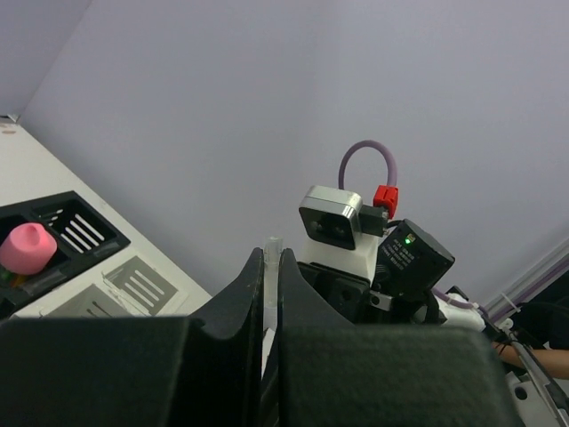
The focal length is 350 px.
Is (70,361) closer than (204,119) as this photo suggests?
Yes

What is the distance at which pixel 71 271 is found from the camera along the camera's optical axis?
1.207ft

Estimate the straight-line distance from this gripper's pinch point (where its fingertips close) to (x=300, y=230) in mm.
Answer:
592

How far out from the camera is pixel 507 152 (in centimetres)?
64.7

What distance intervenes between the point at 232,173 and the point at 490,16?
0.556 m

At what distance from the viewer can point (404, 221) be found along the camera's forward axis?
0.306 m

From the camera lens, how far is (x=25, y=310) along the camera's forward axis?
30.3 cm

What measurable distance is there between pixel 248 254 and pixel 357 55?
0.460 m

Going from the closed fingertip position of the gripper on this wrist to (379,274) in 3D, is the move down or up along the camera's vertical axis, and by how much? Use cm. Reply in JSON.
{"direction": "down", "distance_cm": 2.7}

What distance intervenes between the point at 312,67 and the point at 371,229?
516 millimetres

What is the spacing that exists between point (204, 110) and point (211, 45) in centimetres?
12.6

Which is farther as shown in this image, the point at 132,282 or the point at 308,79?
the point at 308,79

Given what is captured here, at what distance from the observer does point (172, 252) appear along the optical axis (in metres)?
0.785

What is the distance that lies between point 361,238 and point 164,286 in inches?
12.71

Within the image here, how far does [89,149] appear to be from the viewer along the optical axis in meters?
0.762

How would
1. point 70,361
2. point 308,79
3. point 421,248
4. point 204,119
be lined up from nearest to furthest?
point 70,361
point 421,248
point 308,79
point 204,119

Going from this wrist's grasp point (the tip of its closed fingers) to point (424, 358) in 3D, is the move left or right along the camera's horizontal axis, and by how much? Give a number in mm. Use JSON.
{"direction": "right", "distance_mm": 21}

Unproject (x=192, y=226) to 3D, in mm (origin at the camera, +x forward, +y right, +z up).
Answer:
(768, -216, -23)

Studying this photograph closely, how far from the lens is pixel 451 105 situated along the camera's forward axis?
0.643 m

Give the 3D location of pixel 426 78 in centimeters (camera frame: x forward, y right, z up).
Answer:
(64.0, 25.3, 25.6)

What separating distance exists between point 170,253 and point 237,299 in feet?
2.433

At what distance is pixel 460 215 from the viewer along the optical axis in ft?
2.248

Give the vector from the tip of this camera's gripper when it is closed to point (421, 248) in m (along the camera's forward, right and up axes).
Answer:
(0.147, 0.121, -0.003)

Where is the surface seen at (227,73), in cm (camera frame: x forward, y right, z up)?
(69.2, -12.6, 28.6)

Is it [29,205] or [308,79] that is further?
[308,79]

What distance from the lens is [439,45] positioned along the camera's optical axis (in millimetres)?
625

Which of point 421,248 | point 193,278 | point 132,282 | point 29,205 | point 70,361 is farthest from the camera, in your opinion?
point 193,278
